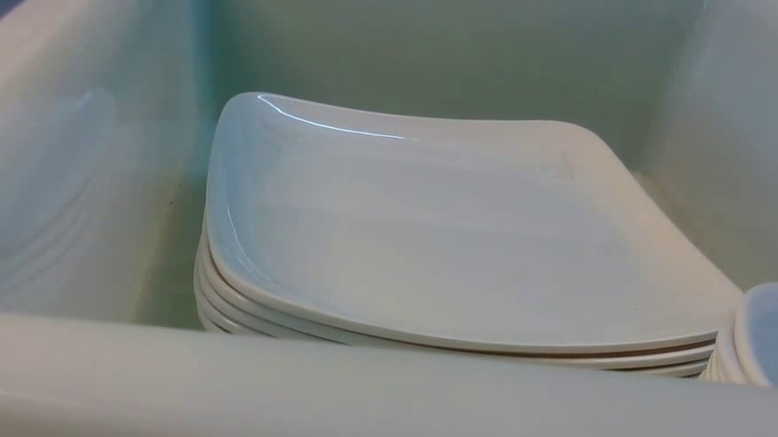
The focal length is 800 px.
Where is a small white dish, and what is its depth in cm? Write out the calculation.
Position in the image: (449, 233)
Endpoints: (207, 207), (700, 253)
Size in pixels = sqrt((700 - 207)^2 + (253 - 207)^2) = 495 px
Physical size: about 23.5 cm
Distance from the camera = focal length * physical size / size in pixels = 800 * 23.5 / 495 = 38.0 cm
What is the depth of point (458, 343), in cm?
30.6
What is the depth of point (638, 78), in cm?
56.9
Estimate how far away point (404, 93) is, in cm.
56.1
